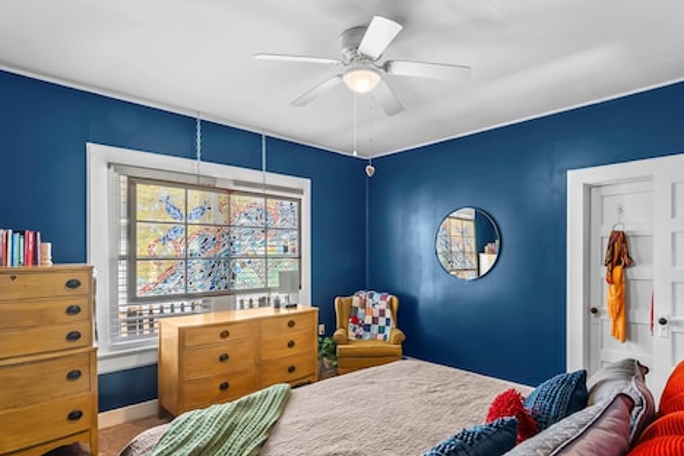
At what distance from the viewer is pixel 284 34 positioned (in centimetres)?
240

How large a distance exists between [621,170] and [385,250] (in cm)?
266

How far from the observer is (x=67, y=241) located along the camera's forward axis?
3.21 metres

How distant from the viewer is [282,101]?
3472 mm

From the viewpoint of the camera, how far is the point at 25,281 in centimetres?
262

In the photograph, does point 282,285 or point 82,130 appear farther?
point 282,285

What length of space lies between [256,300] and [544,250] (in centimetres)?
284

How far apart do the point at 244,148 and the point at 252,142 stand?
0.11 m

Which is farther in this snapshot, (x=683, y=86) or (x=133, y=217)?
(x=133, y=217)

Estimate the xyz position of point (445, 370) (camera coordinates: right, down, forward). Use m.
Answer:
(0.66, 0.91, 2.48)

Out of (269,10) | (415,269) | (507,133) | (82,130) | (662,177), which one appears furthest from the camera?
(415,269)

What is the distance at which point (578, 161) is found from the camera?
338 cm

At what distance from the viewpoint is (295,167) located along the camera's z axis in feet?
15.1

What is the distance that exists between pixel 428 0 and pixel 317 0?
1.78 ft

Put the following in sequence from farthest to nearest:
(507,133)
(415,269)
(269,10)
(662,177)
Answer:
(415,269)
(507,133)
(662,177)
(269,10)

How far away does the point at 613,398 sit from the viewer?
3.55 ft

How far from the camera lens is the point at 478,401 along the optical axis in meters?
1.94

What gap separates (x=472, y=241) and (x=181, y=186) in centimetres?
283

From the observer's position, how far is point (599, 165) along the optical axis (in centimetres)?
323

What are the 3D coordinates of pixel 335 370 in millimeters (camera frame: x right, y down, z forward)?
(-64, 1617, 4504)

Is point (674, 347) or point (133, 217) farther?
point (133, 217)

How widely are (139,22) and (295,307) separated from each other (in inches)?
103

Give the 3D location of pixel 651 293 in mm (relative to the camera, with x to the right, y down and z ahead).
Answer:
(2399, 506, 2965)
